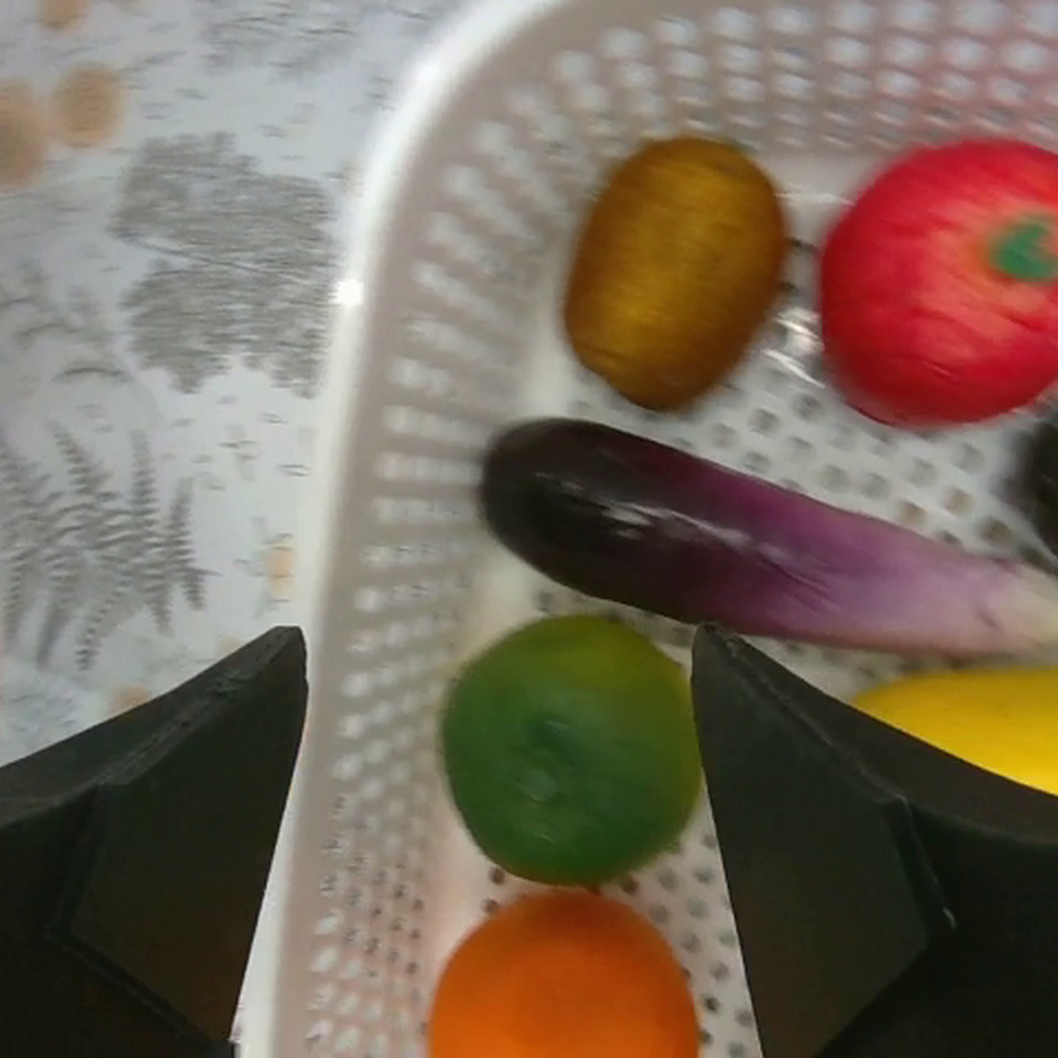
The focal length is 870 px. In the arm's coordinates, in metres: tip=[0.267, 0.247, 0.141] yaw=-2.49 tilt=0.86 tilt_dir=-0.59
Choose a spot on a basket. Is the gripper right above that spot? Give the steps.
Basket: at (532, 93)
Where the gripper would land: (610, 591)
Offset right in the picture ≈ -0.012 m
Offset up in the picture ≈ 0.115 m
Picture right, in the arm's axes = (cos(yaw), sin(yaw)) = (cos(-2.49), sin(-2.49)) = (-0.795, -0.606)
Picture up, in the arm's axes = (-sin(yaw), cos(yaw)) = (0.606, -0.795)
Move = offset right · picture right + offset up · picture up = -0.012 · (-0.795, -0.606) + 0.115 · (0.606, -0.795) = (0.079, -0.084) m
New position = tip + move = (0.267, 0.247) + (0.079, -0.084) = (0.346, 0.163) m
Distance to move = √(0.079² + (-0.084)²) = 0.115 m
Lined up (within 0.02 m)? 0.115 ≥ 0.02, so no
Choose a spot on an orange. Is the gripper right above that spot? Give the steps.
Orange: at (565, 975)
Where the gripper would land: (610, 591)
Offset right in the picture ≈ -0.008 m
Offset up in the picture ≈ -0.100 m
Picture right, in the arm's axes = (cos(yaw), sin(yaw)) = (cos(-2.49), sin(-2.49)) = (-0.795, -0.606)
Picture up, in the arm's axes = (-sin(yaw), cos(yaw)) = (0.606, -0.795)
Move = offset right · picture right + offset up · picture up = -0.008 · (-0.795, -0.606) + (-0.100) · (0.606, -0.795) = (-0.054, 0.084) m
New position = tip + move = (0.267, 0.247) + (-0.054, 0.084) = (0.213, 0.331) m
Distance to move = √((-0.054)² + 0.084²) = 0.100 m
Lined up (within 0.02 m)? 0.100 ≥ 0.02, so no
